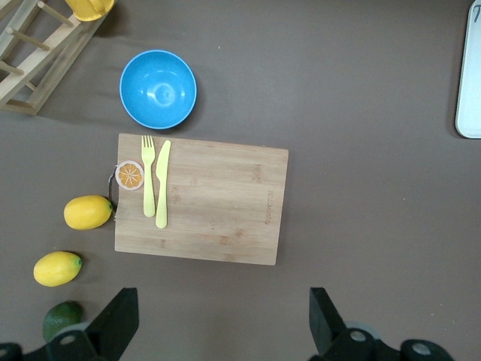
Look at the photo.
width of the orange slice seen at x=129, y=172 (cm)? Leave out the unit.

5.6

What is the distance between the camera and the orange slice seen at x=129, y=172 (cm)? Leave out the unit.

56.3

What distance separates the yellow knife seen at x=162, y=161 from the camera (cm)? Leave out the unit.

56.2

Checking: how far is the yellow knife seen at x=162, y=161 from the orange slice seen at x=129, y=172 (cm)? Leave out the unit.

6.8

